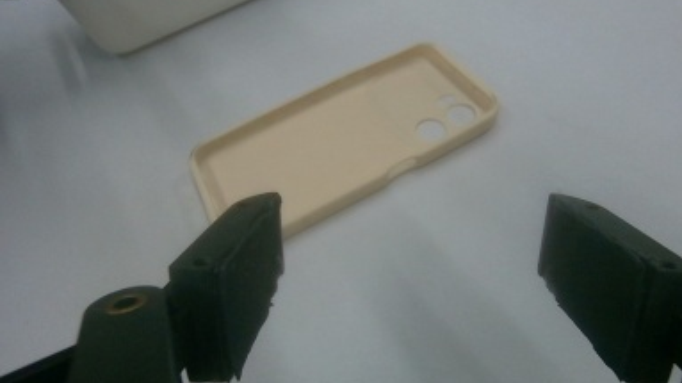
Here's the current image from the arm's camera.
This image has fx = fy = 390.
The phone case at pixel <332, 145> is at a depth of 9 inches.
